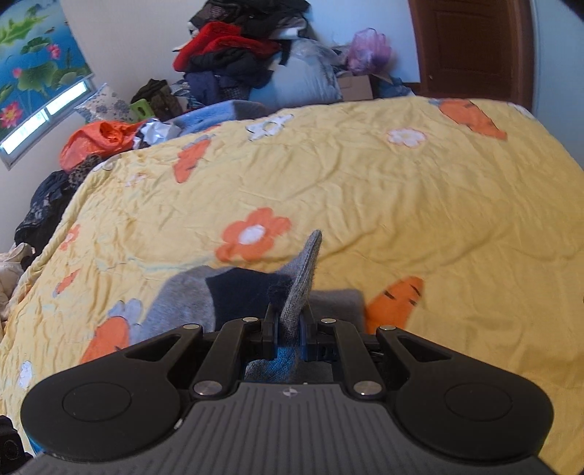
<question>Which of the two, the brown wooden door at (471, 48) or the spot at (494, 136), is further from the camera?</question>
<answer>brown wooden door at (471, 48)</answer>
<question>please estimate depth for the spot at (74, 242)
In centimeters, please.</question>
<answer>51.8</answer>
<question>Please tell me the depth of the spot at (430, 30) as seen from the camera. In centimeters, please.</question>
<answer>124.9</answer>
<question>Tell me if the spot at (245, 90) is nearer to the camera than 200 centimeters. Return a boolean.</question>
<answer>true</answer>
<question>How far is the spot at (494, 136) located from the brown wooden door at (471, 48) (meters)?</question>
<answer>1.800</answer>
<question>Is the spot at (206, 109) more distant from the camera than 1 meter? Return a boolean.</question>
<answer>false</answer>
